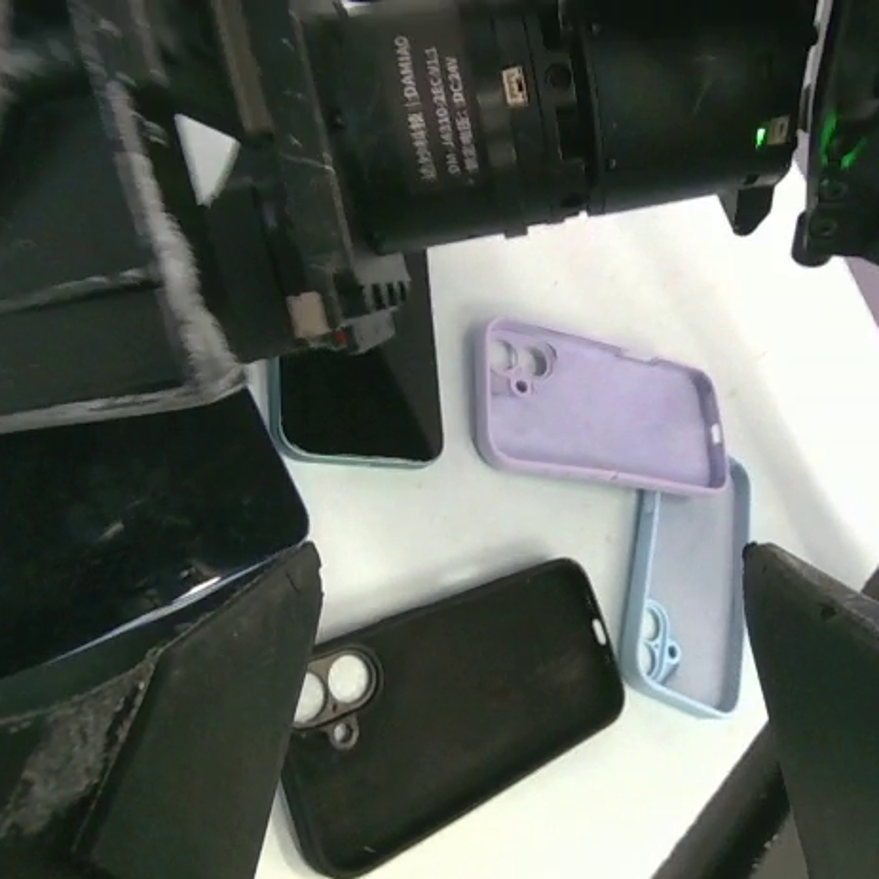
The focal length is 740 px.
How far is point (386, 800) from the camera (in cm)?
25.5
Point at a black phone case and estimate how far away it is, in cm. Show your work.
Location: (498, 674)
Opposite edges: (404, 614), (479, 803)
Span in the image = √((479 − 404)² + (803 − 614)²) = 203 px
Actual span ≈ 7.6 cm
Distance from the camera = focal length × actual span ÷ span in the image = 740 × 7.6 ÷ 203 = 27.7 cm
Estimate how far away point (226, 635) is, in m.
0.105
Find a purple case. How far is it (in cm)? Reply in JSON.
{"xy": [570, 407], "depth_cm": 36.7}
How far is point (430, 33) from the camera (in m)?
0.159
